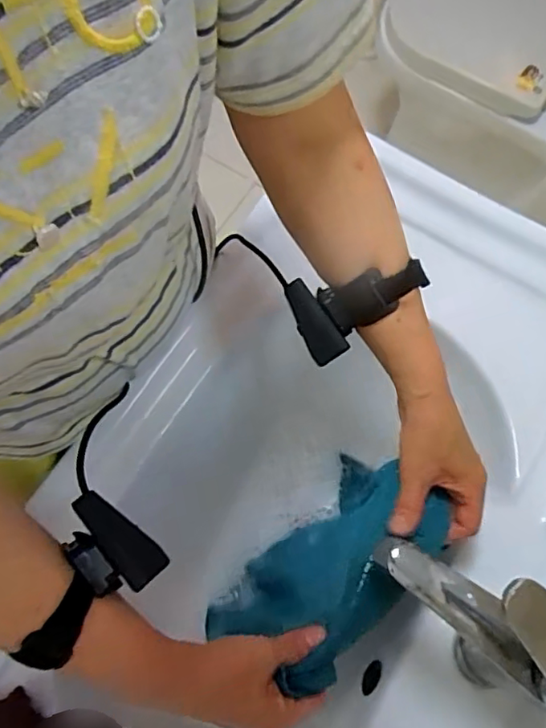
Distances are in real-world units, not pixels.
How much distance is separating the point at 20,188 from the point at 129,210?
0.152 ft

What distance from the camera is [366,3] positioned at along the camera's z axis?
0.326 metres

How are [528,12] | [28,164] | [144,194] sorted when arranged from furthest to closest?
[528,12]
[144,194]
[28,164]

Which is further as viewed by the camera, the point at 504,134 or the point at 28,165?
the point at 504,134

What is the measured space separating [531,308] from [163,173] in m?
0.487

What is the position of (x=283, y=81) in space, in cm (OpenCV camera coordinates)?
(0.6, -16.5, 32.8)

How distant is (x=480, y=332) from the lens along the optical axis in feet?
2.004

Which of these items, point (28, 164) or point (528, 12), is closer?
point (28, 164)

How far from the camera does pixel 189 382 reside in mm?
561

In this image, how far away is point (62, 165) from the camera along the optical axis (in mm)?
231

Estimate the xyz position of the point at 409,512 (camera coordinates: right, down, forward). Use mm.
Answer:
(106, 115, 435)

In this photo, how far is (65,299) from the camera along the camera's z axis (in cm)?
25.7

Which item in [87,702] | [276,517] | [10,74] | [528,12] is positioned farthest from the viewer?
[528,12]

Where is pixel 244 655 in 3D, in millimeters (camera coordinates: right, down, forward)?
(-20, 202, 391)

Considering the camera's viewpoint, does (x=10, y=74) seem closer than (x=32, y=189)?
Yes

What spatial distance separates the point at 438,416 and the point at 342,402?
0.238 metres

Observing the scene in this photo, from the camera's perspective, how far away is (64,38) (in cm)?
20.7

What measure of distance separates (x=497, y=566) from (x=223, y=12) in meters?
0.479

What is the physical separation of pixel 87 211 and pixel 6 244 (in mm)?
36

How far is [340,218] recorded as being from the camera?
0.406 meters

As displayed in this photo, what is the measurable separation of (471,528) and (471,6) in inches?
73.56

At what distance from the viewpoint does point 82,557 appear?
0.346 m

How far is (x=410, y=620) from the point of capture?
0.503 meters
